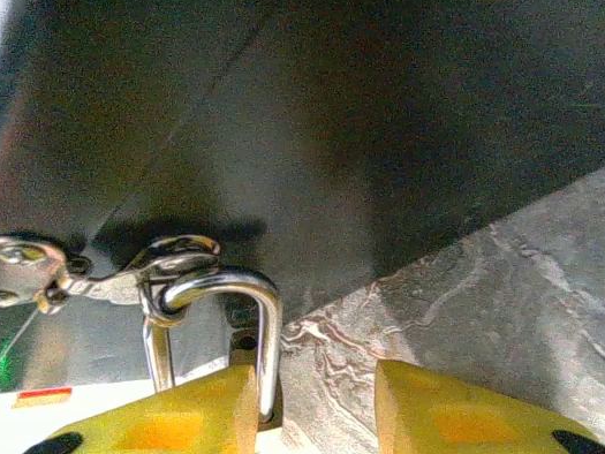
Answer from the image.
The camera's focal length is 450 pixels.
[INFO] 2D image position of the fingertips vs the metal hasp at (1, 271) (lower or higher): lower
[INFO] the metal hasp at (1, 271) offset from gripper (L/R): left: 1.8 inches
